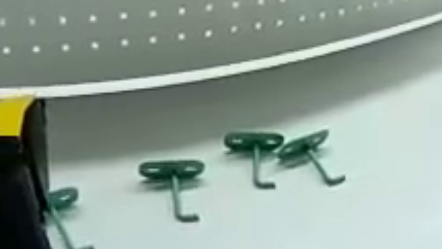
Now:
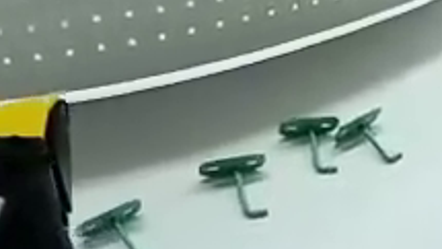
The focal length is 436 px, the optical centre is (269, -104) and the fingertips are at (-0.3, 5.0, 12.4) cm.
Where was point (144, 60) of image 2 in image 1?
[106, 64]
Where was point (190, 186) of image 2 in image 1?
[129, 184]
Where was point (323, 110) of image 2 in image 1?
[271, 127]
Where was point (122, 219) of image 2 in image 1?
[58, 205]
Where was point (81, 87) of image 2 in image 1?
[44, 83]
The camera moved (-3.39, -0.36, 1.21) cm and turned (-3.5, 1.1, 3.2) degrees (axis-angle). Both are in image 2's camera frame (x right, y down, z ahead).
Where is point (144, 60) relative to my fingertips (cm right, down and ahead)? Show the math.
Match in image 1: (106, 64)
Lens distortion: too large to triangulate
Depth ≈ 33.1 cm
Right of the camera ≈ -10.3 cm
Down from the camera ≈ 13.5 cm
From the fingertips = (right, down, depth) - fingertips = (-10.3, 13.5, 33.1) - (-0.3, 5.0, 12.4) = (-10.0, 8.5, 20.7) cm
Between the fingers? no
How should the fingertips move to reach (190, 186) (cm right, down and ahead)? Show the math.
Match in image 1: (129, 184)
Lens distortion: too large to triangulate
Depth ≈ 23.6 cm
Right of the camera ≈ -5.2 cm
Down from the camera ≈ 18.9 cm
From the fingertips = (right, down, depth) - fingertips = (-5.2, 18.9, 23.6) - (-0.3, 5.0, 12.4) = (-4.9, 13.9, 11.2) cm
Between the fingers? no
